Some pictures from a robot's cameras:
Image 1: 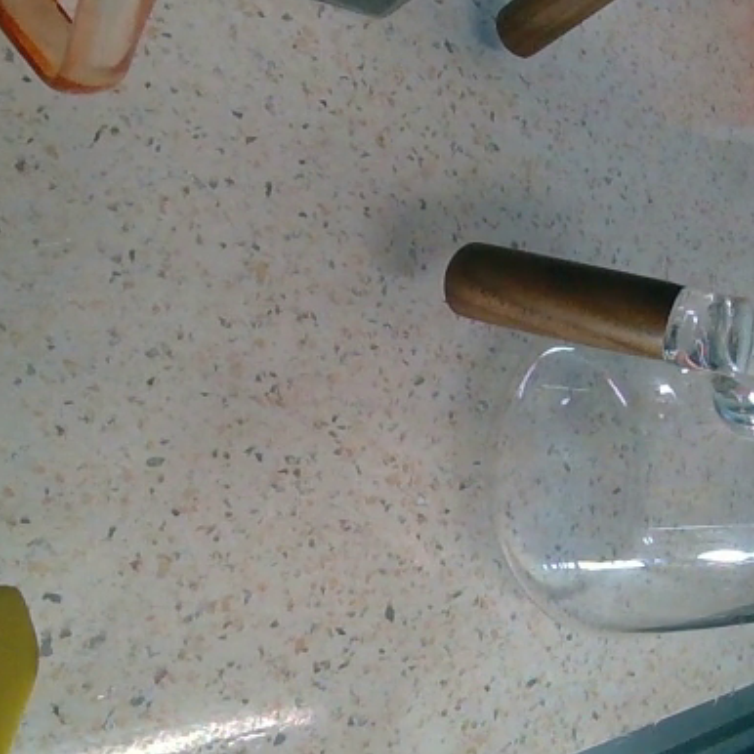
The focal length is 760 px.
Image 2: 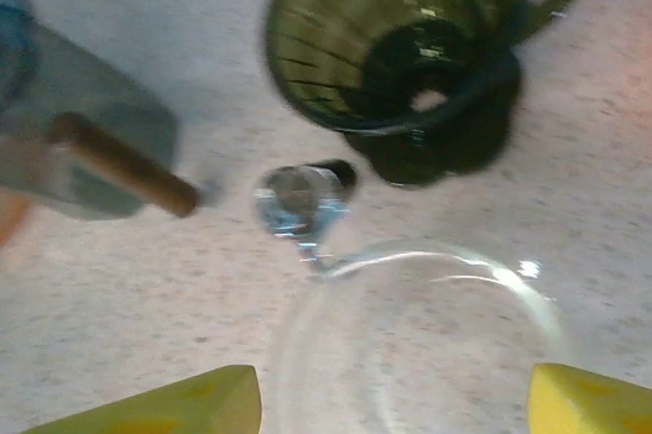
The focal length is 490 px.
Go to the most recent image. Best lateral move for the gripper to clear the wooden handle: right.
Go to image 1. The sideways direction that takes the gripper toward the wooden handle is right.
